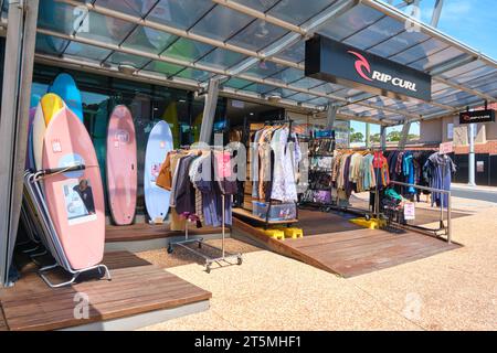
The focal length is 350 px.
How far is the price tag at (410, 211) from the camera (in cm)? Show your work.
Endpoints: (409, 201), (409, 220)
Actual size ~ 33.9 cm
Size in the image = 220 - 201 = 19 px
Distance = focal length * actual size / size in the image = 350 * 33.9 / 19 = 624.5 cm
